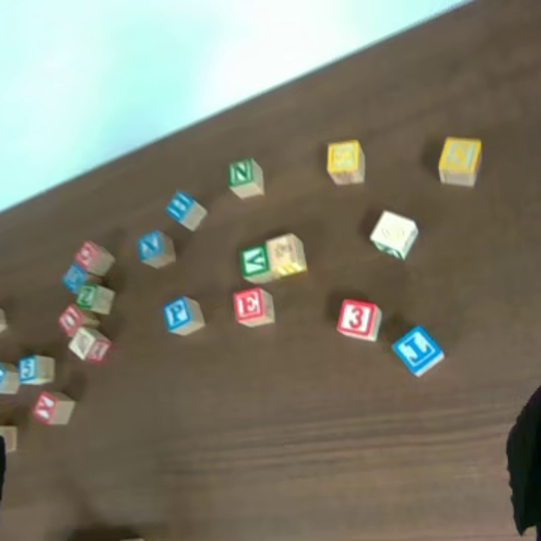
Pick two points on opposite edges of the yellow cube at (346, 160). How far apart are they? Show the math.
Real span ≈ 4.2 cm
Edges: (346, 142), (346, 184)
Apparent span = 184 - 142 = 42 px
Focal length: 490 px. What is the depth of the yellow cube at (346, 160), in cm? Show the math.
Distance from the camera = focal length · real span / apparent span = 490 · 4.2 / 42 = 49.0 cm
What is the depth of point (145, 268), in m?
0.605
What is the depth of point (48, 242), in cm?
69.8
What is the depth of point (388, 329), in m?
0.457
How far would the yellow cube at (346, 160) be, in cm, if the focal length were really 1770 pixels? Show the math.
Distance from the camera = focal length · real span / apparent span = 1770 · 4.2 / 42 = 177.0 cm
